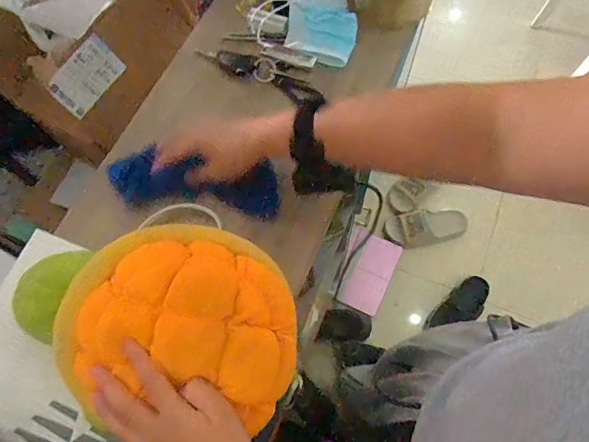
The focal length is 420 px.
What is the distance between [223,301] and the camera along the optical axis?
362 millimetres

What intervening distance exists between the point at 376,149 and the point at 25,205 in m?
0.952

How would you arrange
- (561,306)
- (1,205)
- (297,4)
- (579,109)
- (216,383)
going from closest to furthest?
(579,109), (216,383), (297,4), (1,205), (561,306)

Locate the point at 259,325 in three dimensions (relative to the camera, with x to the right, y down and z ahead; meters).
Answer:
(-0.031, 0.093, 0.369)

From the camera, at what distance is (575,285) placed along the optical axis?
1.291m

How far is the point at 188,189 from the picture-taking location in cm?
50.9

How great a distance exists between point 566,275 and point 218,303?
51.82 inches

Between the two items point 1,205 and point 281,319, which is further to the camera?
point 1,205

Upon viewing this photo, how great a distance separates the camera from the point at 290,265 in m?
0.722

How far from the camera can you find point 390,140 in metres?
0.377

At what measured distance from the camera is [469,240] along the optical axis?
1.410 m

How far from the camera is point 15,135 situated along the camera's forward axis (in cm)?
99.0

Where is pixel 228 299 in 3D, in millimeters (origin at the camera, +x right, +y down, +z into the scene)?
(-58, 69, 362)

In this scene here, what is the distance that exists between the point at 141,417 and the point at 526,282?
1353 mm

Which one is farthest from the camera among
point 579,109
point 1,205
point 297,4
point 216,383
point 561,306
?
point 561,306

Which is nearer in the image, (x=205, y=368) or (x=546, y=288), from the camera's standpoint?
(x=205, y=368)

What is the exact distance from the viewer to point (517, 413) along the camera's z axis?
7.86 inches

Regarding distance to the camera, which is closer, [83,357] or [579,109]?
[579,109]

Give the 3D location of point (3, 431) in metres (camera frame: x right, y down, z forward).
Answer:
(-0.294, 0.212, 0.419)

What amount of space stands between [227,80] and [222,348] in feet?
1.268

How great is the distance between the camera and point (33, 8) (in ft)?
2.259

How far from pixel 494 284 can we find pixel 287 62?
116.3 centimetres

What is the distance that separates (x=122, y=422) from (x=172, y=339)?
0.262 feet
